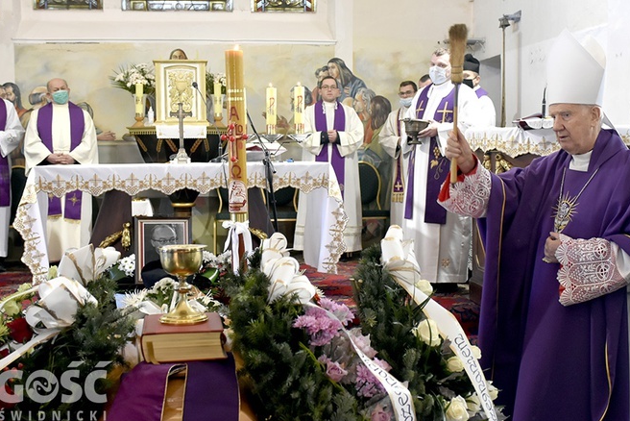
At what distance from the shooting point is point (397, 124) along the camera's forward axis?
967cm

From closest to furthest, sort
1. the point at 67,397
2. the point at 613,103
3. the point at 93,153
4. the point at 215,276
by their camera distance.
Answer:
the point at 67,397 < the point at 215,276 < the point at 613,103 < the point at 93,153

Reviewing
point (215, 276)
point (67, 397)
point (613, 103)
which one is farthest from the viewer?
point (613, 103)

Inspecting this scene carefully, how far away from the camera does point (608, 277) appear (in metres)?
2.77

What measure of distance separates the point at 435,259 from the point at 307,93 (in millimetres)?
3673

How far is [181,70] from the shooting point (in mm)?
8205

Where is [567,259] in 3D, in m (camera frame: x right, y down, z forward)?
(0.87, 0.17, 2.84)

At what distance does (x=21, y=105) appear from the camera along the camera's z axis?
9680 millimetres

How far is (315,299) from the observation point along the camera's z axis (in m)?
1.77

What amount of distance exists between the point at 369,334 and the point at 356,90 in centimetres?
868

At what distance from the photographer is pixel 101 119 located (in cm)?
985

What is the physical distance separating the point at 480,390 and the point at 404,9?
9177 millimetres

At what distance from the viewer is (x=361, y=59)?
404 inches

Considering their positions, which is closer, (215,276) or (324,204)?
(215,276)

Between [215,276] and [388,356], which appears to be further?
[215,276]

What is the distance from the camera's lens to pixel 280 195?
9.69m

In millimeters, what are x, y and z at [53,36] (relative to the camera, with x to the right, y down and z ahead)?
(-3095, -2062, 9839)

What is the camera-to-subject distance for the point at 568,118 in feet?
9.99

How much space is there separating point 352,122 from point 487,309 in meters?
6.42

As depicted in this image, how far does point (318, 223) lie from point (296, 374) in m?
6.18

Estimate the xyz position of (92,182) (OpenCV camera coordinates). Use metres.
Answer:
(-1.68, -0.21, 6.29)

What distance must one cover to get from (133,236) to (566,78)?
468 cm

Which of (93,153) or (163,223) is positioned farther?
(93,153)
